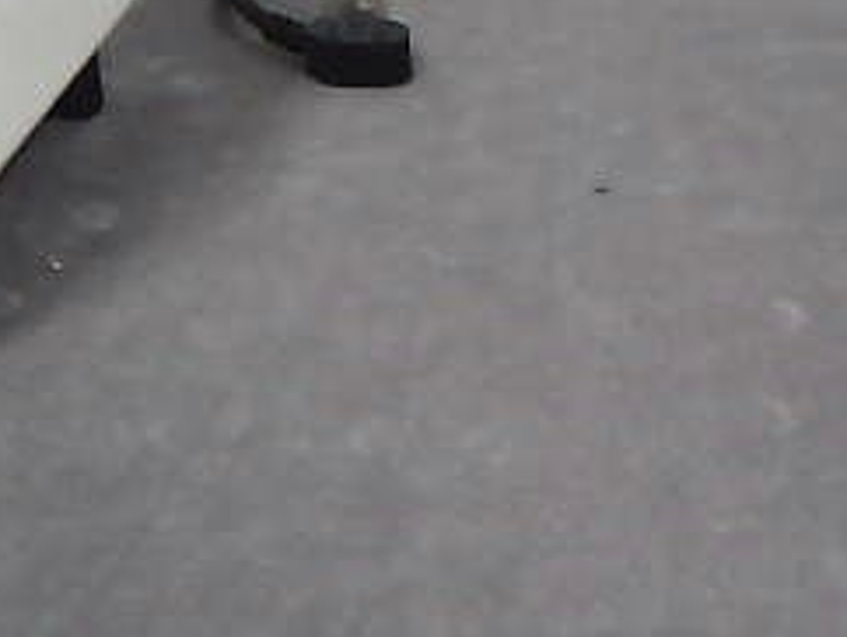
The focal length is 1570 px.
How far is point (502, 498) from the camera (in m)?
0.35
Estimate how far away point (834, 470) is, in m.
0.37
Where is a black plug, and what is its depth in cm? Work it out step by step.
Location: (358, 43)
Edges: (309, 28), (407, 28)
Apparent span = 407 - 309 = 98 px
True span ≈ 3.4 cm
Distance = focal length · true span / apparent span = 1570 · 3.4 / 98 = 54.5 cm
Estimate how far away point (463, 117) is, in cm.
53.1
